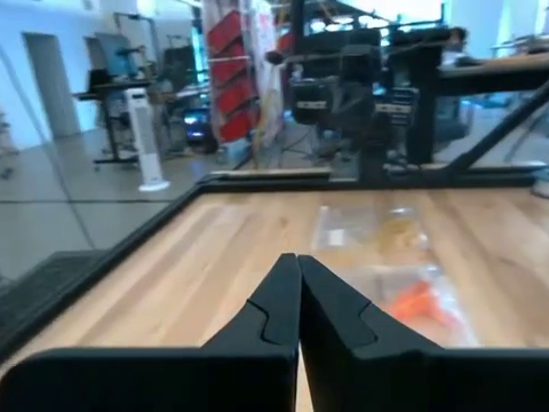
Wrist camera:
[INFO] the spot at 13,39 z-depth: 416.1 cm
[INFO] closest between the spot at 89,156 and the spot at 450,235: The spot at 450,235
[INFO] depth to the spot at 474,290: 37.2 cm
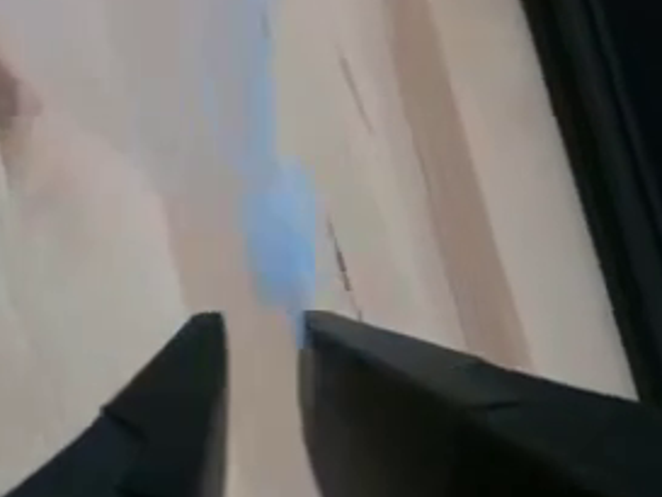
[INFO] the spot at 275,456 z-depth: 24.6 cm
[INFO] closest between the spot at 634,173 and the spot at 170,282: The spot at 170,282
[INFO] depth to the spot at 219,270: 24.2 cm
